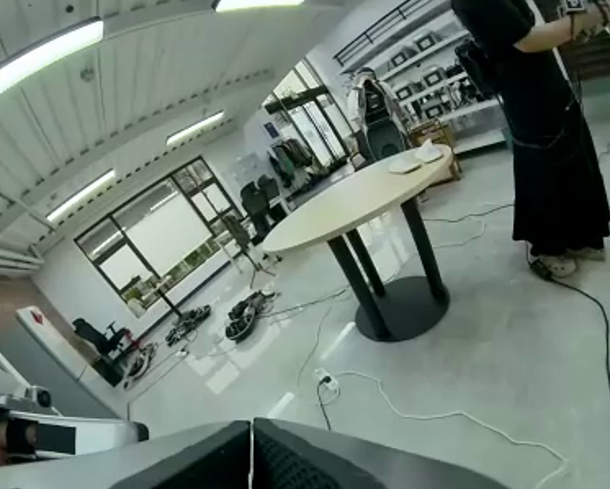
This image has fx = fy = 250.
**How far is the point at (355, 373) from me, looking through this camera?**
116.7 centimetres.

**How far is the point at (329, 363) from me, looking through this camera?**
131.3 centimetres.

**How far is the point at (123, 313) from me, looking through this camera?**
403.9 centimetres.

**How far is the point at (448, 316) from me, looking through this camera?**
120.9 centimetres.

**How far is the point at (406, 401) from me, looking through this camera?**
90.1 centimetres.

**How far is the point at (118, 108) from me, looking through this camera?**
243.7 centimetres.

